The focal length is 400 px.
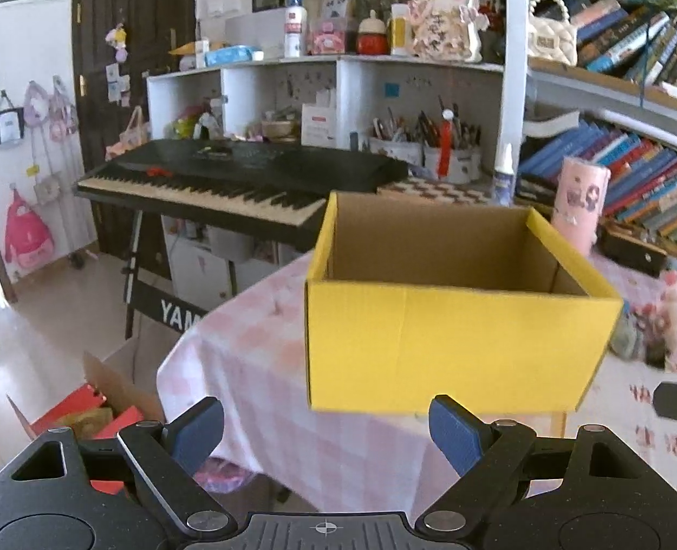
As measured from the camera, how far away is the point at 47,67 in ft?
5.328

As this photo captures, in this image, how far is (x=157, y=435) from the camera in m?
0.092

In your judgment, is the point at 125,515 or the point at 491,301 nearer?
the point at 125,515

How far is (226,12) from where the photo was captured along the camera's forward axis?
1.184 meters

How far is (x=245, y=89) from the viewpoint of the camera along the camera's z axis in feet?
3.631

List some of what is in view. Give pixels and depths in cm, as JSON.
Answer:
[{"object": "full black keyboard", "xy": [240, 175], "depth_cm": 84.5}, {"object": "pink checked tablecloth", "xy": [240, 354], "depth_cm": 36.9}]

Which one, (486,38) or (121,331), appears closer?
(486,38)

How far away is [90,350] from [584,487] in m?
1.794

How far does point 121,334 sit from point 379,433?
62.39 inches

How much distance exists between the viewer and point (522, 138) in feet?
2.405

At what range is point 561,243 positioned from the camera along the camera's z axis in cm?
34.6

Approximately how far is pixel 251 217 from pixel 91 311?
150.1 cm

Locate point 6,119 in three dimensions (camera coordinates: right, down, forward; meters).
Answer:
(-1.744, -0.873, 1.486)

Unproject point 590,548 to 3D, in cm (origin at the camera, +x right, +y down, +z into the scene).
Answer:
(4.1, 4.2, 4.4)

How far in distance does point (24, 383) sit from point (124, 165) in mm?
1031

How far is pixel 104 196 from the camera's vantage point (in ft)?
3.011

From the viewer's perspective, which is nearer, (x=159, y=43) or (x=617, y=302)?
(x=617, y=302)

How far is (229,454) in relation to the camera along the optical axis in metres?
0.483
